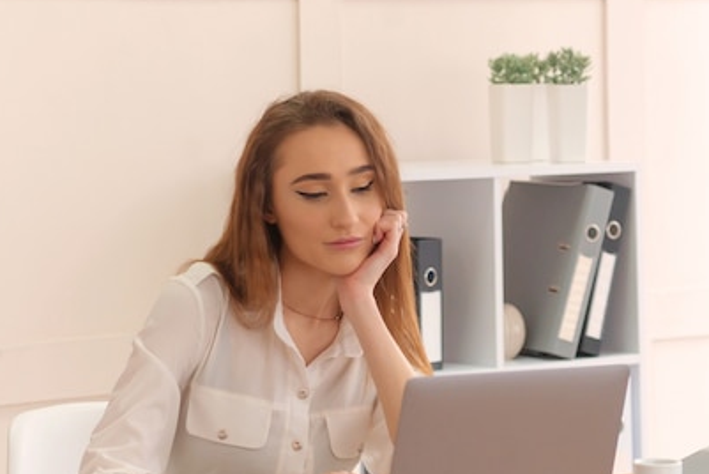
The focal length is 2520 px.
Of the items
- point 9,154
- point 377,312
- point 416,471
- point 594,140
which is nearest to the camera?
point 416,471

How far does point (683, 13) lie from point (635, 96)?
28 cm

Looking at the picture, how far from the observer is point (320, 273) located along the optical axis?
12.4 feet

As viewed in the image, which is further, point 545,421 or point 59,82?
point 59,82

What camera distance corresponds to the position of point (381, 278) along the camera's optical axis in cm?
382

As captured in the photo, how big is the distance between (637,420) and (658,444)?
630 mm

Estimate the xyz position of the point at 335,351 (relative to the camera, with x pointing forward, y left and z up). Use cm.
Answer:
(373, 3, -17)

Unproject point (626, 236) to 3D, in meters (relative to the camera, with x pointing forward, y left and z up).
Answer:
(5.60, -0.60, 0.00)

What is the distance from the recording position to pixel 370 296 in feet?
12.1

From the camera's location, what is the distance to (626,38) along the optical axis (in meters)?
6.10

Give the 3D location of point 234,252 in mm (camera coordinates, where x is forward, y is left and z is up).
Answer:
(3750, 179, -22)

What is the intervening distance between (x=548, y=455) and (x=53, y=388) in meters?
2.36

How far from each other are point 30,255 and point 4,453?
397mm

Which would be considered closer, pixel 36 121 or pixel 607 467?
pixel 607 467

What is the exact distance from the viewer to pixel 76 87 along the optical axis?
508 centimetres

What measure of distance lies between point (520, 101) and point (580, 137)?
0.16 meters

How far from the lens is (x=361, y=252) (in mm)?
3702

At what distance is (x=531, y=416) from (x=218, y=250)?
1.06 meters

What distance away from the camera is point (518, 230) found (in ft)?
18.6

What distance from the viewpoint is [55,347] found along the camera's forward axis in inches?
199

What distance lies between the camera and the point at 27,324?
16.5ft

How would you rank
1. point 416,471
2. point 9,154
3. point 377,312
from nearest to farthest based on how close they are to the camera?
1. point 416,471
2. point 377,312
3. point 9,154

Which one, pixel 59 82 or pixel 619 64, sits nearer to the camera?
pixel 59 82
